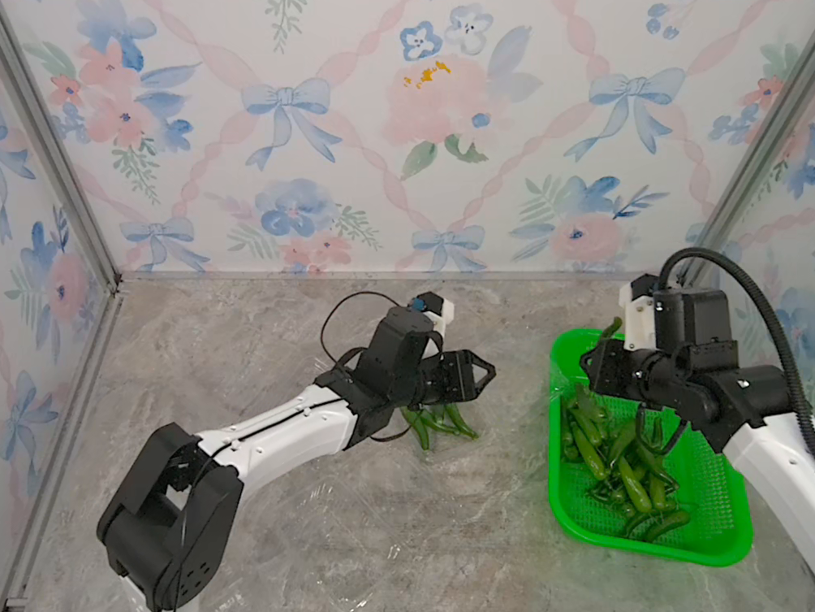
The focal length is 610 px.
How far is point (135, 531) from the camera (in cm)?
49.5
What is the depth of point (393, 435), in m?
0.621
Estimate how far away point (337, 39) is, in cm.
90.9
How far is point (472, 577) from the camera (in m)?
0.864
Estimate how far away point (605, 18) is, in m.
0.884
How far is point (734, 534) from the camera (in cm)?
81.9
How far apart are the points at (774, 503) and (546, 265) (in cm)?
80.9
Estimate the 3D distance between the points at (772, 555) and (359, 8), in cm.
99.7
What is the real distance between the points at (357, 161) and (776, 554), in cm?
89.7
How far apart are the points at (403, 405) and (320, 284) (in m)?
0.515
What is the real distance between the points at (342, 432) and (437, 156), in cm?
61.7
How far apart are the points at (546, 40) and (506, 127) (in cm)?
14.6
